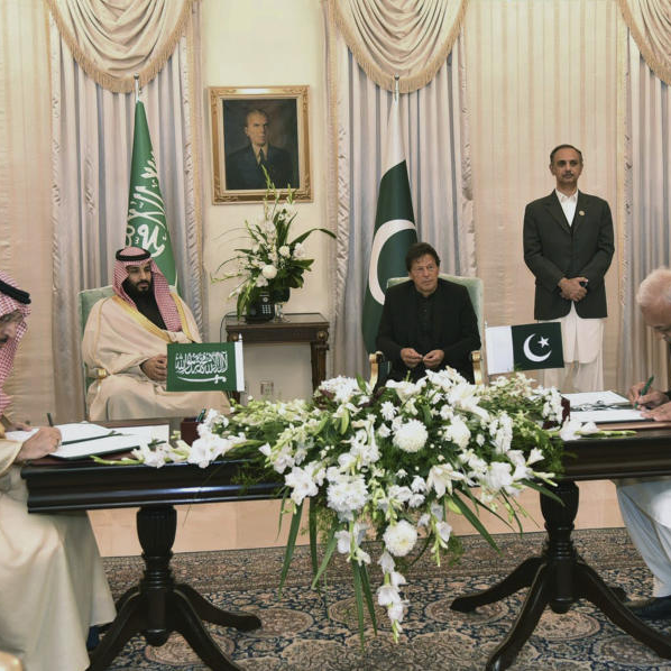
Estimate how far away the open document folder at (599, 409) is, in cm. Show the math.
Edge pixels: (570, 415), (641, 410)
Actual size ≈ 24.6 cm
Apparent size = sqrt((641 - 570)^2 + (415 - 410)^2) = 71 px
Focal length ≈ 980 px
Distance from the camera = focal length * actual size / apparent size = 980 * 24.6 / 71 = 339.5 cm
